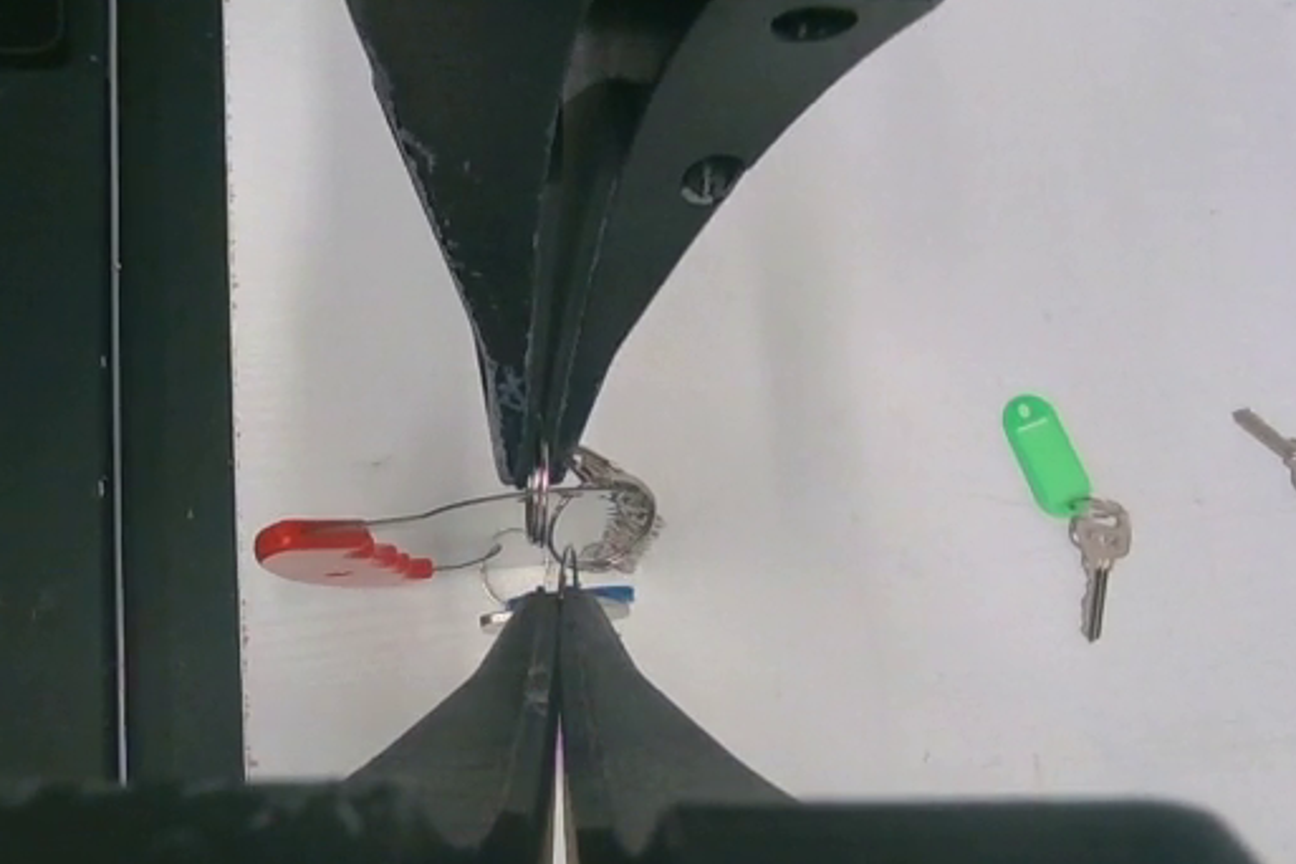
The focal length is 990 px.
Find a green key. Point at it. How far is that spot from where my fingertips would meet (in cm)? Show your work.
Where the fingertips would meet: pixel (557, 617), depth ≈ 14.9 cm
Green key: pixel (1049, 461), depth ≈ 36.4 cm
Forward = object depth - fingertip depth = 36.4 - 14.9 = 21.5 cm
Right of the fingertips ≈ 18.1 cm
Down from the fingertips ≈ -3.2 cm
Distance = √(forward² + right² + down²) = √(21.5² + 18.1² + (-3.2)²) = 28.3 cm
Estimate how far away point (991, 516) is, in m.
0.361
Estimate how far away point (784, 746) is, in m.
0.329
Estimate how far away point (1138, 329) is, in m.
0.390
